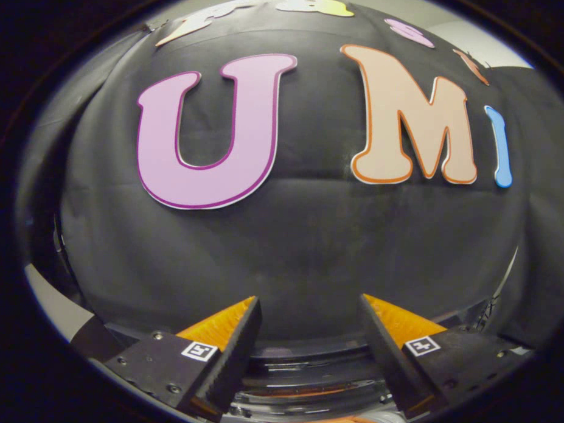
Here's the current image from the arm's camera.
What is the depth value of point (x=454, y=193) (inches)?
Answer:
Approx. 11.1in.
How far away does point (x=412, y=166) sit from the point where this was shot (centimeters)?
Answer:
Approx. 27.1cm.
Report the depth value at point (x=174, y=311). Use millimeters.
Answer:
Approx. 321mm.
